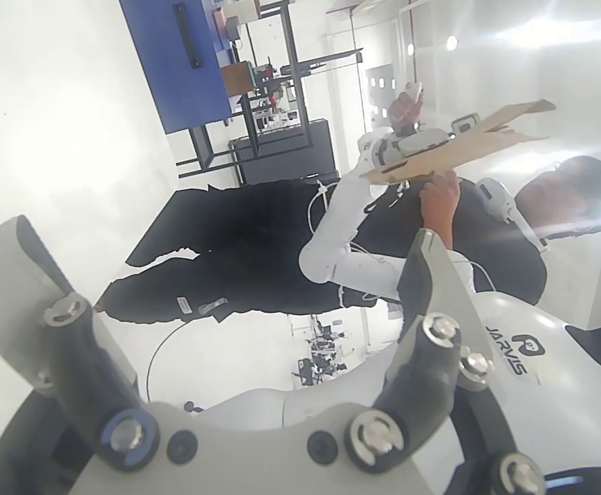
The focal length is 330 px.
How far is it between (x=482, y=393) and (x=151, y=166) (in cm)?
64.5

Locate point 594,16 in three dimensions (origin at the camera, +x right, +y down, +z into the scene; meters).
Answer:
(3.760, -2.910, 4.085)

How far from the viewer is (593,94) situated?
432.4cm

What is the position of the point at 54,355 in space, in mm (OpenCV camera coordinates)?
(-51, 23, 64)

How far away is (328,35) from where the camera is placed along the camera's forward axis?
655.1cm

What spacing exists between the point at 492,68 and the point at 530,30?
2.332ft

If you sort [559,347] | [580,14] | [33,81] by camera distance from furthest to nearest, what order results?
[580,14] > [559,347] > [33,81]

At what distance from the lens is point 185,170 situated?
2.272 m

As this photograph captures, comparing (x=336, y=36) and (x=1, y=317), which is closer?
(x=1, y=317)

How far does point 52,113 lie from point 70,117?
3.3cm

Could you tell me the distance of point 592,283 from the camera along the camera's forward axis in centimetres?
484.9

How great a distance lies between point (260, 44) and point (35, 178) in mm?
5946

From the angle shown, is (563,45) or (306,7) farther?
(306,7)

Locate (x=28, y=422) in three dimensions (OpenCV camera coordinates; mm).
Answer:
(-59, 39, 66)

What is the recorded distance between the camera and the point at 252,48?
5.218 meters

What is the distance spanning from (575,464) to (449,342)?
1.317 ft

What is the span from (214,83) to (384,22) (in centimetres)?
754.8

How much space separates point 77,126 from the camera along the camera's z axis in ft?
1.293

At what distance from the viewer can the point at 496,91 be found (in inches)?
212.57

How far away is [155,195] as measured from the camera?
61.0cm

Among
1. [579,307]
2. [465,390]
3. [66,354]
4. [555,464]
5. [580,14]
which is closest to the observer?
[66,354]

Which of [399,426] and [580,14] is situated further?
[580,14]

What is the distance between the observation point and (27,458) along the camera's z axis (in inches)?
2.41
